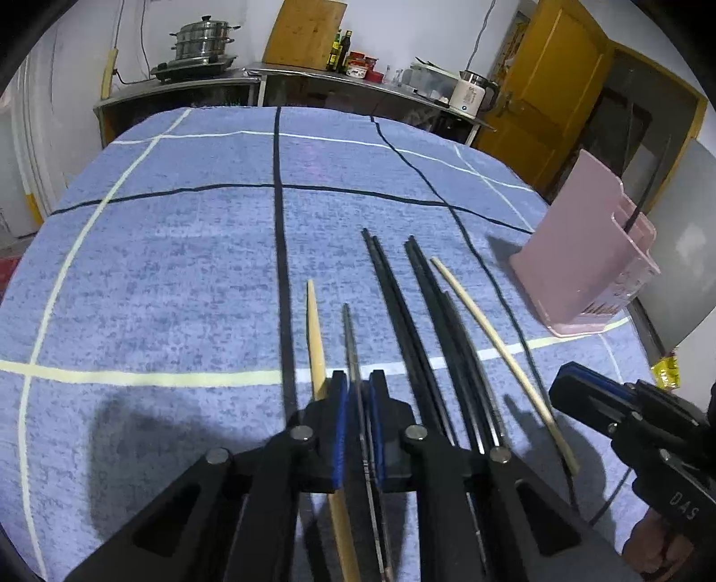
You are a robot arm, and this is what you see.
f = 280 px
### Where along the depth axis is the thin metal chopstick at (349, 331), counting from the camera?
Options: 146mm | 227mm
146mm

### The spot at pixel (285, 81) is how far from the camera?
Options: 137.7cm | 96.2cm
96.2cm

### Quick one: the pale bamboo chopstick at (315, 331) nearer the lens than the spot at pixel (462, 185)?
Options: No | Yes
Yes

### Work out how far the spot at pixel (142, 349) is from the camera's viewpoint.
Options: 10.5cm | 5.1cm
10.5cm

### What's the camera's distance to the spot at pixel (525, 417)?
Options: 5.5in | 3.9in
5.5in

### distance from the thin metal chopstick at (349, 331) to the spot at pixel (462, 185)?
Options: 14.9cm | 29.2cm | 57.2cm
29.2cm

